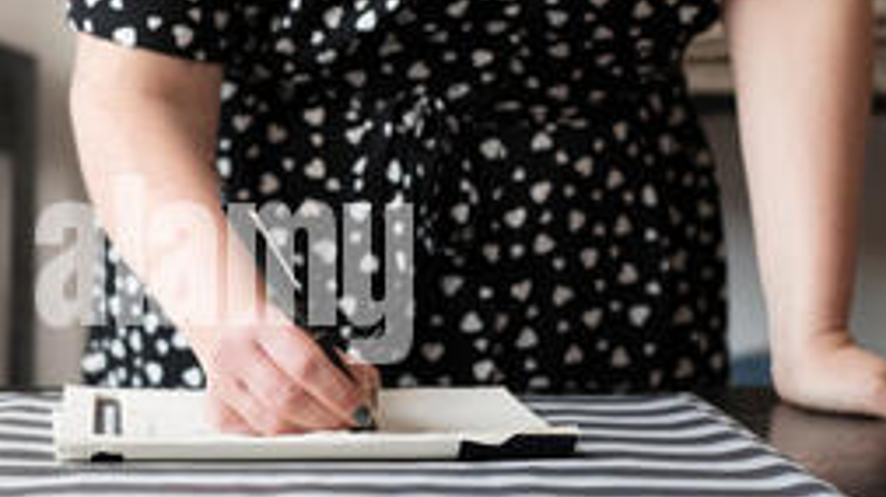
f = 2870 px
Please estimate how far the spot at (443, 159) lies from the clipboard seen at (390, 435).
about 40 centimetres

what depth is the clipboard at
about 161 centimetres

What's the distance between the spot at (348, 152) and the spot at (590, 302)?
about 20 centimetres

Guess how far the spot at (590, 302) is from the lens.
about 202 centimetres

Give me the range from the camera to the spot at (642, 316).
about 204 centimetres

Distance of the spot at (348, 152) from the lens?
about 200 centimetres

